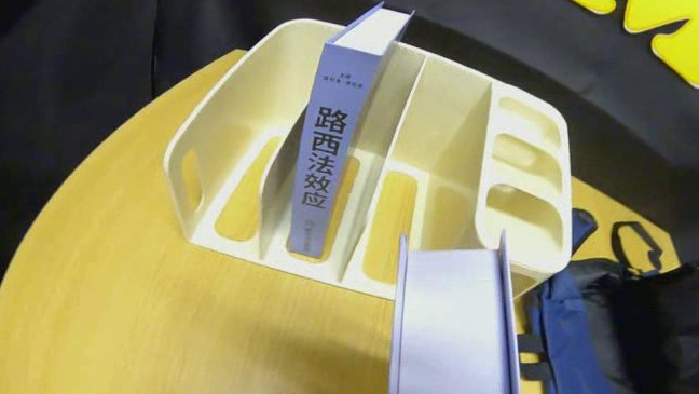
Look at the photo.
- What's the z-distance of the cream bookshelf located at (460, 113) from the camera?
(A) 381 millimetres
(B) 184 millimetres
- A
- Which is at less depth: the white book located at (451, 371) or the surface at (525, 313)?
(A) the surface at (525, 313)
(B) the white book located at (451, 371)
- B
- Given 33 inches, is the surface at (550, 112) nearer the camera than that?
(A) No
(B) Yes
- B
